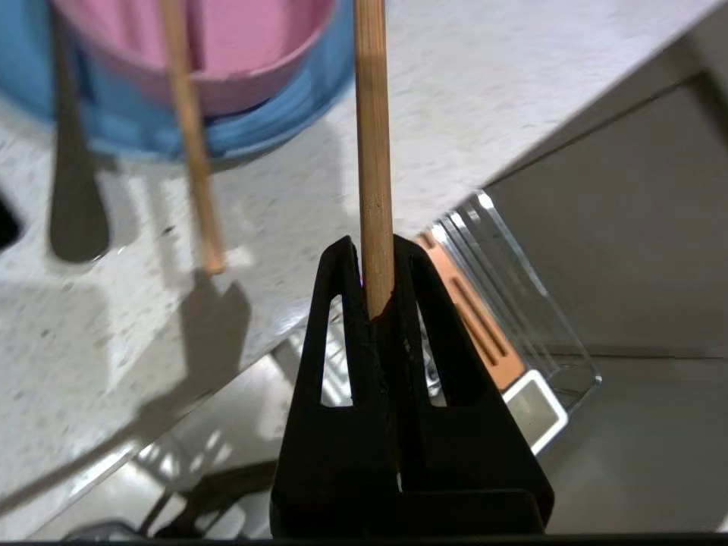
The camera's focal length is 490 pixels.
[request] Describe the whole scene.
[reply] A black gripper holds a wooden stick above the edge of a speckled light counter. A pink bowl sits on a blue dish at the upper left, with another wooden stick and a metal utensil resting there. Below and to the right are a metal sink and a wire rack with an orange item and a white-rimmed item in it.
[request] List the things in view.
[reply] A black gripper holding a wooden stick, a pink bowl on a blue dish, another wooden stick, a metal utensil, a speckled counter, a metal sink, and a wire rack holding an orange item and a white-rimmed item.
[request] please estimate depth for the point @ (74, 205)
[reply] The point @ (74, 205) sits about 173 mm away.
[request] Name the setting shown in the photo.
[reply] A kitchen counter beside a sink
